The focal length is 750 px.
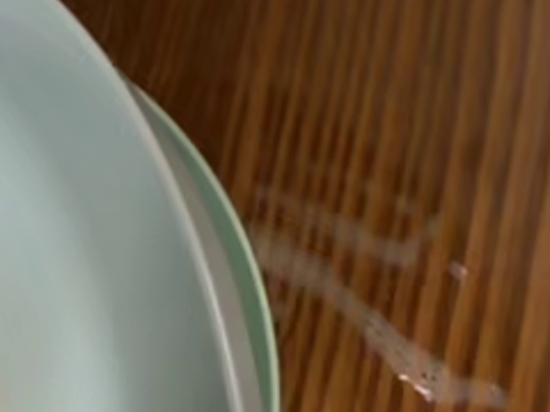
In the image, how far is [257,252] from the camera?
18.4 cm

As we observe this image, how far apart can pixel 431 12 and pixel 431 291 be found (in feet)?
0.22

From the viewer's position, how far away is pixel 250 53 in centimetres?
18.7

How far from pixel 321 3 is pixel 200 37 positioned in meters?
0.03

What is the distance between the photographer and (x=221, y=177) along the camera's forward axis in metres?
0.19

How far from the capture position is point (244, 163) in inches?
7.31

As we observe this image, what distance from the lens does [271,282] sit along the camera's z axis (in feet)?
0.60

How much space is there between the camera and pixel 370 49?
18.2 cm

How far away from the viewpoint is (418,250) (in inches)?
6.99

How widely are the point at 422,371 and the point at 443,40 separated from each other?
79 millimetres

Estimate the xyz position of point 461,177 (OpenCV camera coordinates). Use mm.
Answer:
(44, -7, 177)

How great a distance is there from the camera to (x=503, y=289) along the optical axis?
0.17m

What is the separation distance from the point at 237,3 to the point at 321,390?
0.10 metres

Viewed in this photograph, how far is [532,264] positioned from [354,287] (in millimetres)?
41

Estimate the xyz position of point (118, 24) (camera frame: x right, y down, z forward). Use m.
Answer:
(-0.041, -0.048, 0.193)

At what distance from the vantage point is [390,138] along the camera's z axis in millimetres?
180

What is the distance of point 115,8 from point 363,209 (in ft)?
0.27

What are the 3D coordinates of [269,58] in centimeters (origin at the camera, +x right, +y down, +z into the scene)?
(-0.2, -3.7, 18.6)
